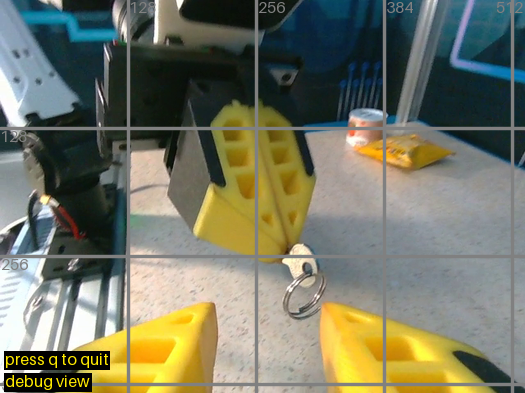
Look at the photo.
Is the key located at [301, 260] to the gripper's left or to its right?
right
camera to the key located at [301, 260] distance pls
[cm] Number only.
12.0
